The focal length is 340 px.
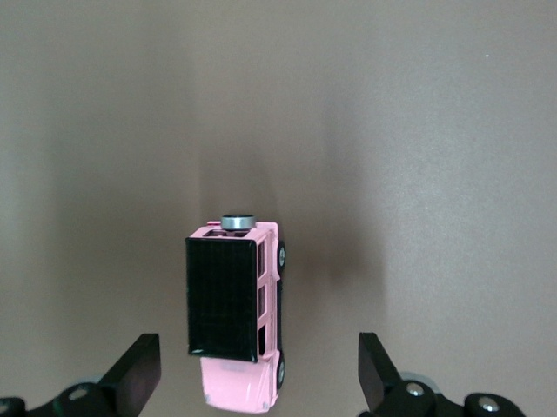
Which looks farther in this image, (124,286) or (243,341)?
(124,286)

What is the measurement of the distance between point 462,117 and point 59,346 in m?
0.344

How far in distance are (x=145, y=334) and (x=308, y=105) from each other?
0.537 ft

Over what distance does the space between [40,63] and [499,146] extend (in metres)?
0.333

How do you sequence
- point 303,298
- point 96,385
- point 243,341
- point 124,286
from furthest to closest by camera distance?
point 124,286
point 303,298
point 243,341
point 96,385

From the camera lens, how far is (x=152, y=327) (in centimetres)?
25.5

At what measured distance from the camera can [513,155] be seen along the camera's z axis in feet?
0.651

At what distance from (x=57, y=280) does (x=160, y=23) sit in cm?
21.5

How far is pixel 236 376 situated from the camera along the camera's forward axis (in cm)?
20.8

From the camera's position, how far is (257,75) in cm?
22.6

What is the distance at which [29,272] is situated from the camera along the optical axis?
276 mm

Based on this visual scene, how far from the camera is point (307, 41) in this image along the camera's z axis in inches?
8.60

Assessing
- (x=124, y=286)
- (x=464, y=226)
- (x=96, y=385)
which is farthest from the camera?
(x=124, y=286)

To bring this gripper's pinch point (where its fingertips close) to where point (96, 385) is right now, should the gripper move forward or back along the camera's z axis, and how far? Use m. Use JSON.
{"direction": "back", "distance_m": 0.055}

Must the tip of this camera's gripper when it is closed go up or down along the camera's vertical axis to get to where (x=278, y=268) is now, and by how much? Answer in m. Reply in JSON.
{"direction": "up", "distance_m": 0.027}

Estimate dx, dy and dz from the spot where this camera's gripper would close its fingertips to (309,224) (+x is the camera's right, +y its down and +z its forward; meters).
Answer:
(0.029, -0.054, 0.062)

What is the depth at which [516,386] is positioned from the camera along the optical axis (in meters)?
0.206

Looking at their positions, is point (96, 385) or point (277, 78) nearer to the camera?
point (96, 385)

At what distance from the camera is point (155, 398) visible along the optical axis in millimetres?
258

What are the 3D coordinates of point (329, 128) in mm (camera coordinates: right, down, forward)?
(31, -55, 219)

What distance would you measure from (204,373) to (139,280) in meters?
0.088

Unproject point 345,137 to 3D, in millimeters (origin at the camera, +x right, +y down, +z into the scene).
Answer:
(41, -48, 217)

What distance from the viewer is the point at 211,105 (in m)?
0.234

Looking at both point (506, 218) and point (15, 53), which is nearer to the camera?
point (506, 218)

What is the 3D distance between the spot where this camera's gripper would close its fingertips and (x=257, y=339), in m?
0.025

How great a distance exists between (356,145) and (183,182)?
0.123 m

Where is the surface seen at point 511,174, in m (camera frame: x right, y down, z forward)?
(0.137, -0.023, 0.199)
